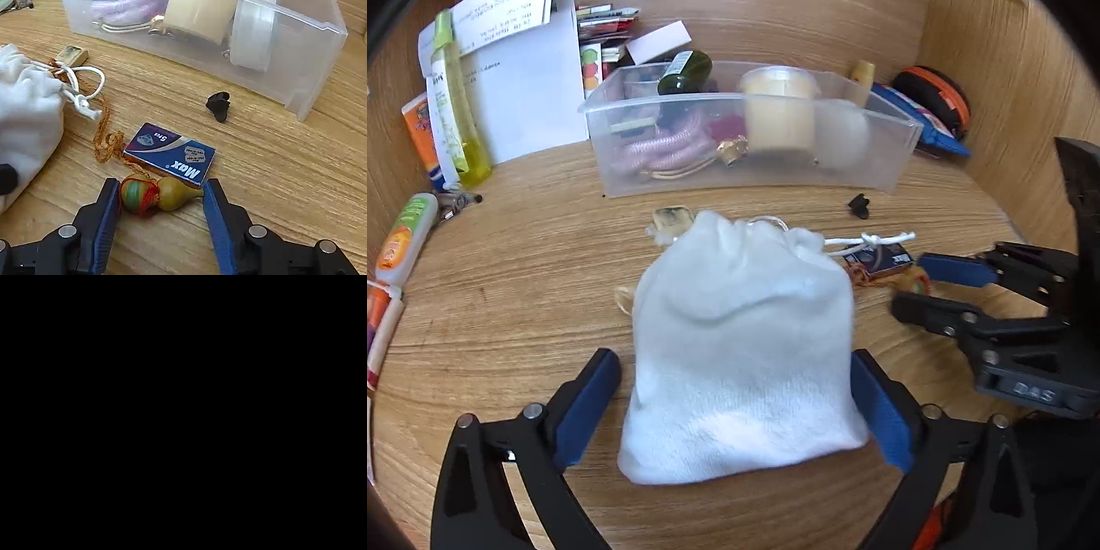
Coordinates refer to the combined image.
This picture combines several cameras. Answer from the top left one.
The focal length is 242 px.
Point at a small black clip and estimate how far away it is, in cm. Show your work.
Pixel: (218, 104)
Edge pixels: (214, 117), (220, 92)
Apparent size = √((220 − 214)² + (117 − 92)²) = 26 px
Real size ≈ 1.8 cm
Distance from the camera = focal length × real size ÷ apparent size = 242 × 1.8 ÷ 26 = 16.8 cm
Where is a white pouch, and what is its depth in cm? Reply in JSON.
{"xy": [6, 121], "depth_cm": 10.7}
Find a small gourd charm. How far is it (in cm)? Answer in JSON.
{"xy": [159, 195], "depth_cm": 11.2}
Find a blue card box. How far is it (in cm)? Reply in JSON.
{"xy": [169, 154], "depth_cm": 13.3}
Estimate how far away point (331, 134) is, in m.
0.151
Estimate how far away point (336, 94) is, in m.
0.179
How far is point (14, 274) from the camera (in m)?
0.058
